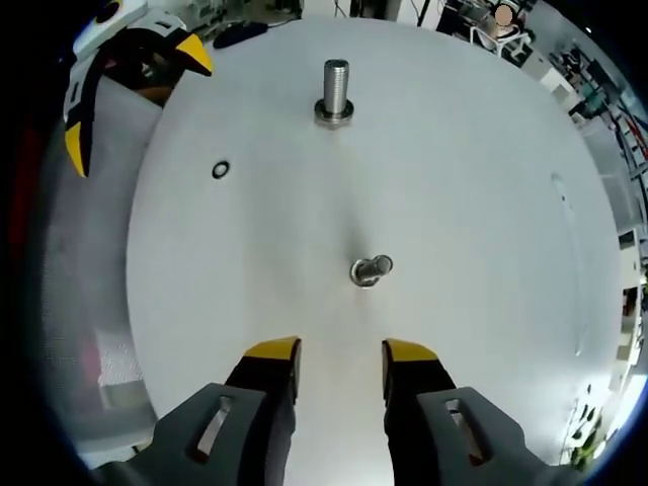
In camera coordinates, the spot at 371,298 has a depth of 146 mm.
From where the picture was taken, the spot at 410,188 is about 165 mm away.
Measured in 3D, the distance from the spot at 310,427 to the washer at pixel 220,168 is 232 mm.
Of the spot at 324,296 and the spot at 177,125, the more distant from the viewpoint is the spot at 177,125.
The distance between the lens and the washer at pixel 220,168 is 166 mm.
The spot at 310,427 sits 124 mm from the camera.
